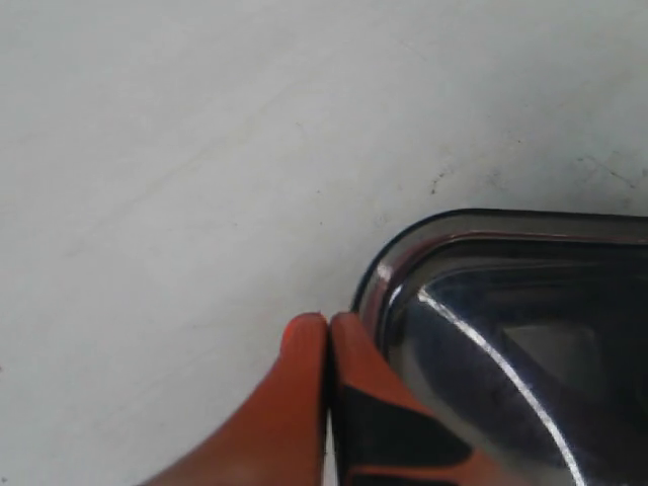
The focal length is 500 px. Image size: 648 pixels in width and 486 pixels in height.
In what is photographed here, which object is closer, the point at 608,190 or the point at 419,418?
the point at 419,418

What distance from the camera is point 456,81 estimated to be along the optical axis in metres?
0.267

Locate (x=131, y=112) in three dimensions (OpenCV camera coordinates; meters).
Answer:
(-0.090, -0.051, 0.236)

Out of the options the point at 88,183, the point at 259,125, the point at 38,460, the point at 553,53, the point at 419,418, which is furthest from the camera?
the point at 553,53

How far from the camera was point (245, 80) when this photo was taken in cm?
25.0

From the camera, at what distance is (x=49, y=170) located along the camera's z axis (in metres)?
0.222

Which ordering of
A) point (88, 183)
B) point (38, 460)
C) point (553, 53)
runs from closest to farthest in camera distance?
1. point (38, 460)
2. point (88, 183)
3. point (553, 53)

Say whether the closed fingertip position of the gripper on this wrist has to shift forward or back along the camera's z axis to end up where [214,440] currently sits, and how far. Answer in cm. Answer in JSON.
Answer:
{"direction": "back", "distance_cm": 5.1}

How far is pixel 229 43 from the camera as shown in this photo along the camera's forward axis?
256 millimetres

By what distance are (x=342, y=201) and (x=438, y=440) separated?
0.563 feet

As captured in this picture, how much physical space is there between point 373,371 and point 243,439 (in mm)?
28

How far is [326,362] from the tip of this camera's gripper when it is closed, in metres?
0.023

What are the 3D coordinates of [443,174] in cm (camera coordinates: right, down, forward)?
(6.0, -2.3, 24.7)

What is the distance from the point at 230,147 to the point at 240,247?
50 millimetres

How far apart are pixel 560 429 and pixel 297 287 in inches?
4.75

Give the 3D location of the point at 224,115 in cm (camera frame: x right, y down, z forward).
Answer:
(-4.8, -5.1, 24.2)

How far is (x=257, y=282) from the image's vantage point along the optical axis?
0.217 metres

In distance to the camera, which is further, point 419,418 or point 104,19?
point 104,19

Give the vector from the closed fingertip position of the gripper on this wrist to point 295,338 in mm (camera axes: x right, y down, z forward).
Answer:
(-7, -8, -19)

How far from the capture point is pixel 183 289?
21.2 centimetres

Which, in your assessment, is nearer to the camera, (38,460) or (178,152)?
(38,460)

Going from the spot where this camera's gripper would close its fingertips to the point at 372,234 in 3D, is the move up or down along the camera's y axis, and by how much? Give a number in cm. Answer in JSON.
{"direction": "up", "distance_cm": 2.6}

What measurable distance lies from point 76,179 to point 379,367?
0.183m

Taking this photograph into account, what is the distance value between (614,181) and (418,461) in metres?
0.244

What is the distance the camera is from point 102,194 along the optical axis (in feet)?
0.726

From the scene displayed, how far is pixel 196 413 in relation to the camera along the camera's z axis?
0.648 ft

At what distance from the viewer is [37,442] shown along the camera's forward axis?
187mm
